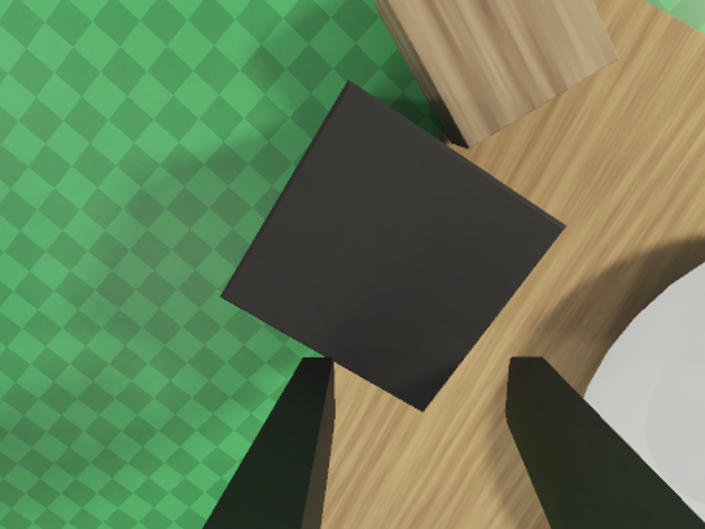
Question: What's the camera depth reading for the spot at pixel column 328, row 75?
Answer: About 13.5 centimetres

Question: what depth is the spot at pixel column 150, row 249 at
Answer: About 15.9 centimetres

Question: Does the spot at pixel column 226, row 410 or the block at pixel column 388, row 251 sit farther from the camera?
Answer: The spot at pixel column 226, row 410

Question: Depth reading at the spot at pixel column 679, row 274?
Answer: About 14.7 centimetres

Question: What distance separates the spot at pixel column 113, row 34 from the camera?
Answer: About 13.6 centimetres

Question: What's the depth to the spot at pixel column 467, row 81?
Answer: About 10.3 centimetres

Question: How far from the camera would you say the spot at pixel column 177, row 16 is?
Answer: About 13.3 centimetres

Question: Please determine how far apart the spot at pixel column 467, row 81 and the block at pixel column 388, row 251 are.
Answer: About 4.8 centimetres

